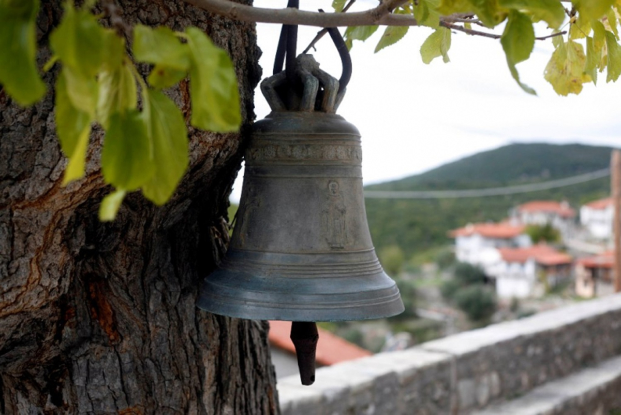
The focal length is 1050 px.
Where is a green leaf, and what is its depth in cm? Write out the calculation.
Pixel: (165, 147)
Opposite edges: (162, 203), (167, 97)
Apparent size = √((167 − 162)² + (203 − 97)²) = 106 px
Physical size ≈ 11.9 cm
Depth = focal length × physical size ÷ apparent size = 1050 × 11.9 ÷ 106 = 117.9 cm
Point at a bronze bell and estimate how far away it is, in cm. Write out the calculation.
Pixel: (303, 214)
Opposite edges: (294, 28), (303, 382)
Apparent size = √((303 − 294)² + (382 − 28)²) = 354 px
Physical size ≈ 50.7 cm
Depth = focal length × physical size ÷ apparent size = 1050 × 50.7 ÷ 354 = 150.4 cm
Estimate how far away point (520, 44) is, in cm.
120.7
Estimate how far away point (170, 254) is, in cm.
155.6
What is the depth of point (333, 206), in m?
1.507
